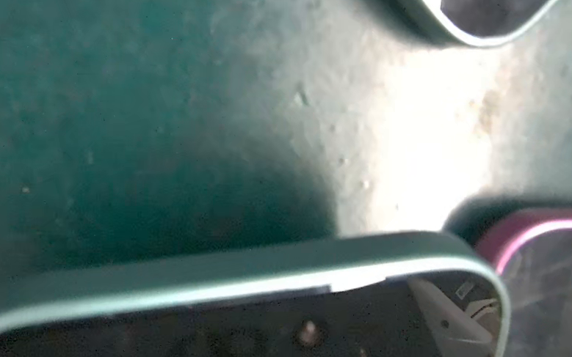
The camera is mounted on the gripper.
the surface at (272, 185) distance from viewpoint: 94mm.
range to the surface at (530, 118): 102mm.
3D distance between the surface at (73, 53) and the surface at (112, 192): 24mm.
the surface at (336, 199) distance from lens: 97mm.
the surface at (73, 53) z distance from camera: 82mm.
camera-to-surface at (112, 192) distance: 88mm.
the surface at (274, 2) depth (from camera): 87mm.
